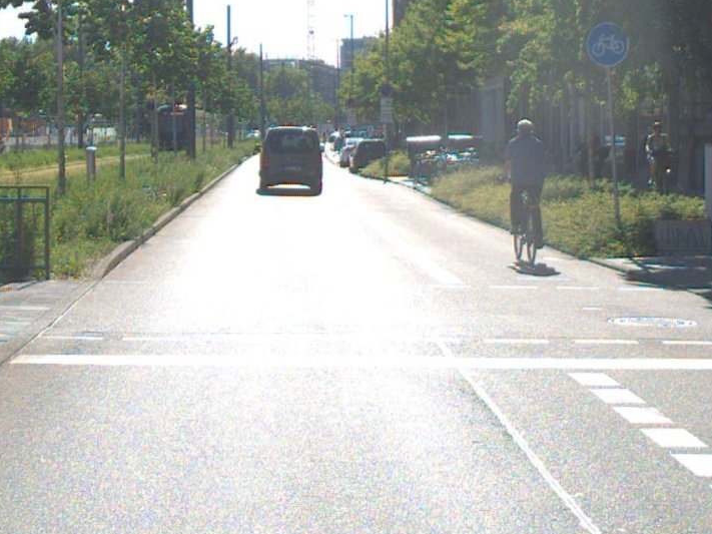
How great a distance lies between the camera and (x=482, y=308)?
49.4ft

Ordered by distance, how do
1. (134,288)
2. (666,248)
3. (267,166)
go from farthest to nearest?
(267,166) → (666,248) → (134,288)

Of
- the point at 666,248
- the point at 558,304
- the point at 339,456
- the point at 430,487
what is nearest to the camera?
the point at 430,487

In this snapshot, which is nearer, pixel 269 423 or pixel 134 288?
pixel 269 423

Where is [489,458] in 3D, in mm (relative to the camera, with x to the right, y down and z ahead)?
(628, 855, 7744)

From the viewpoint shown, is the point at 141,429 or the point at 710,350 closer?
the point at 141,429

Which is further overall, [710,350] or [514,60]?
[514,60]

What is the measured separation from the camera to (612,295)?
54.7 ft

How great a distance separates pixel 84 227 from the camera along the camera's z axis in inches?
851

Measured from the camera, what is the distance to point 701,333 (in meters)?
13.2

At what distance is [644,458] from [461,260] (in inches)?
521

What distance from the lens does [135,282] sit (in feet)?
56.6

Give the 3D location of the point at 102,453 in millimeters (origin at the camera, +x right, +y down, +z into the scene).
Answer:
(-1242, 868, 7986)

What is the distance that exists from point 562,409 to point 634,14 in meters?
14.5

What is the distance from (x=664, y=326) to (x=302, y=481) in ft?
22.8

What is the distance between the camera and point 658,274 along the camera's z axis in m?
19.1

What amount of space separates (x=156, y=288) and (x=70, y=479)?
9.62 m

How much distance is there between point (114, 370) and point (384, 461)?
136 inches

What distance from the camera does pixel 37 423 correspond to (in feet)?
28.8

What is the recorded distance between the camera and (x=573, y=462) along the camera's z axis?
784 centimetres

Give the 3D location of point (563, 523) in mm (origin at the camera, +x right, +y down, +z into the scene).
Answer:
(828, 976, 6594)

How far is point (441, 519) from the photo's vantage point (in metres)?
6.61

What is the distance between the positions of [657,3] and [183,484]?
17.3 m
